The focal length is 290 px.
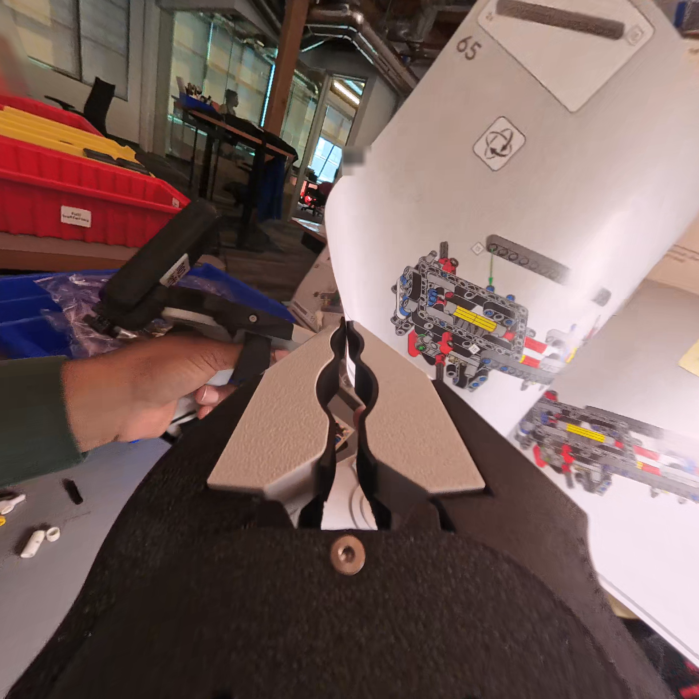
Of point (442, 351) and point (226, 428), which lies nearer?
point (226, 428)

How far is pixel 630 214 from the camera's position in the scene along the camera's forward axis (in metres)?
0.155

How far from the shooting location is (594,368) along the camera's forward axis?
207 millimetres

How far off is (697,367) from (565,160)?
6.20 inches

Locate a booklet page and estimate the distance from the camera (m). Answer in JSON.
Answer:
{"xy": [491, 196], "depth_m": 0.165}

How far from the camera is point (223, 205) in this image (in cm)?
420.0

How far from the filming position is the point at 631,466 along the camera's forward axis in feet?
0.613

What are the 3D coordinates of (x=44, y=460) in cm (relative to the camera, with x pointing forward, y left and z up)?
(17.8, 18.5, -6.7)

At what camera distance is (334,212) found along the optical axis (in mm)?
162

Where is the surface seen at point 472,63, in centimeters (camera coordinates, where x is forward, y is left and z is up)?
(16.1, -6.7, 15.7)

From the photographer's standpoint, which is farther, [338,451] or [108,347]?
[338,451]

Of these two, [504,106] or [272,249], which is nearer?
[504,106]

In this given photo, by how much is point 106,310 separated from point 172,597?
239 mm

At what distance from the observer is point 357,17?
3173mm

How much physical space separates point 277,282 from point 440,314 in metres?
2.944

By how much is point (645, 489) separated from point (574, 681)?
0.709 ft

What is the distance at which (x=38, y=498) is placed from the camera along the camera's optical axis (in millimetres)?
252

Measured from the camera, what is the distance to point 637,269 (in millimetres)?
169
